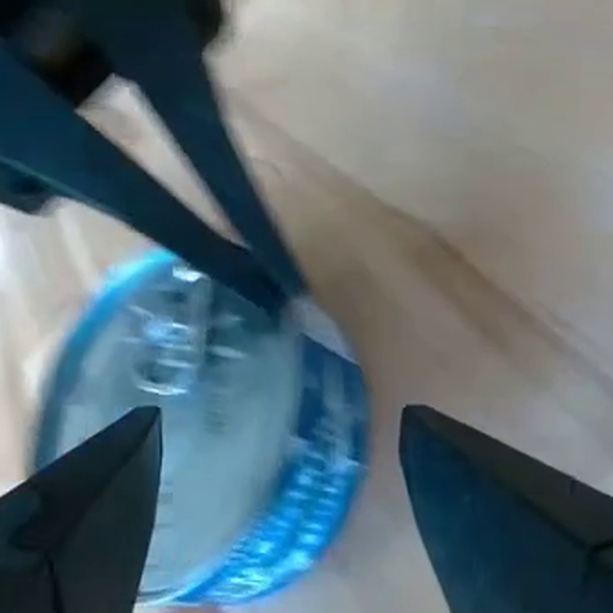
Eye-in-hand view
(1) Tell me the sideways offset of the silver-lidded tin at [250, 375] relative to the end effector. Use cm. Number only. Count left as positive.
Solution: 0.7
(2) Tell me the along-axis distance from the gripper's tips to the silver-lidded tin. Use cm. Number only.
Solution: 1.8
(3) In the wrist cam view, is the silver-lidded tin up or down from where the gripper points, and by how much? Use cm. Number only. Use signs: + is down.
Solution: -0.4
